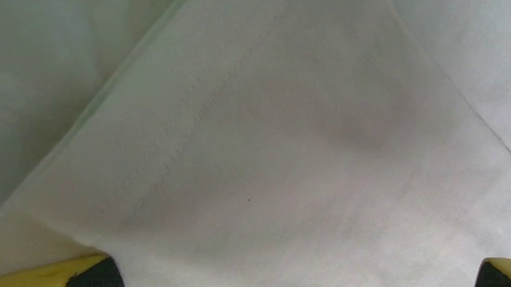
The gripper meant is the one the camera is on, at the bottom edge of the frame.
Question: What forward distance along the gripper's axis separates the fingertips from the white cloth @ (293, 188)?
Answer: 1.0 inches

